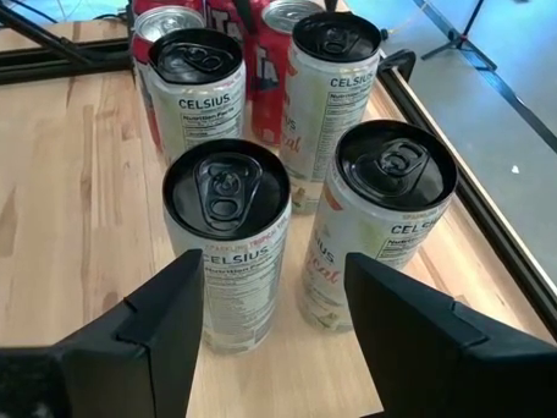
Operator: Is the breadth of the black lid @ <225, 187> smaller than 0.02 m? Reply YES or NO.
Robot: NO
